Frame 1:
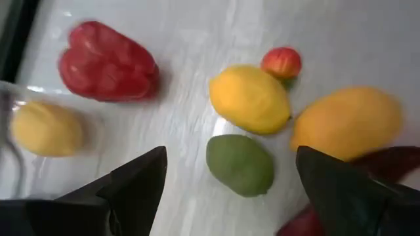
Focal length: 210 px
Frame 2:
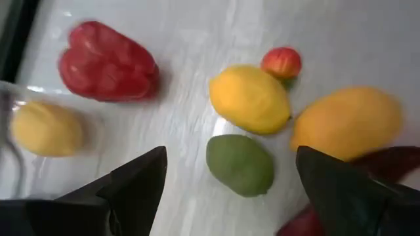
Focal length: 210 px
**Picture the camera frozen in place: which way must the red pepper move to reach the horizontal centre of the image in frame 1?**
right

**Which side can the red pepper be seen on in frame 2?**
left

